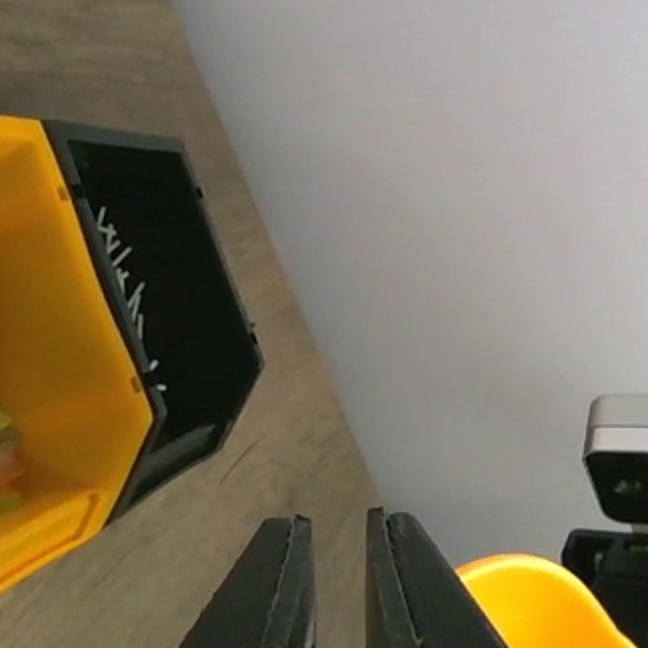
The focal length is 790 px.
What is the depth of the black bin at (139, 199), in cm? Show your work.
Physical size: about 18.0 cm
Edge pixels: (135, 135), (193, 462)
Size in pixels = sqrt((193 - 135)^2 + (462 - 135)^2) = 332 px
Distance from the camera = focal length * physical size / size in pixels = 790 * 18.0 / 332 = 42.8 cm
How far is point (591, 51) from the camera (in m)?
0.670
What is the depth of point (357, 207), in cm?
75.0
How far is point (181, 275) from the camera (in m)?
0.455
